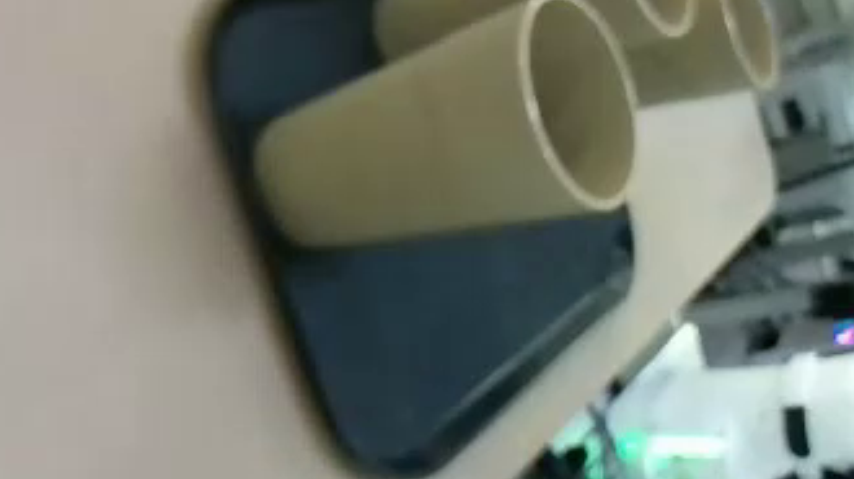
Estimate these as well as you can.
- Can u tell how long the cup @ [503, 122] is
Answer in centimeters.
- Taking its longest dimension, the cup @ [503, 122] measures about 16.8 centimeters.
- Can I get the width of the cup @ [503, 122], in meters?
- The physical width of the cup @ [503, 122] comes out to 0.074 meters.
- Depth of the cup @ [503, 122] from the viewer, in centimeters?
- The cup @ [503, 122] sits 32.7 centimeters from the camera.
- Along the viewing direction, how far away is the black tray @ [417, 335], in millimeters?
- From the lens, the black tray @ [417, 335] is about 490 millimeters away.
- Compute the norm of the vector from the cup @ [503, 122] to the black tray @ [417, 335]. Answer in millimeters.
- The estimated distance from the black tray @ [417, 335] to the cup @ [503, 122] is 192 millimeters.
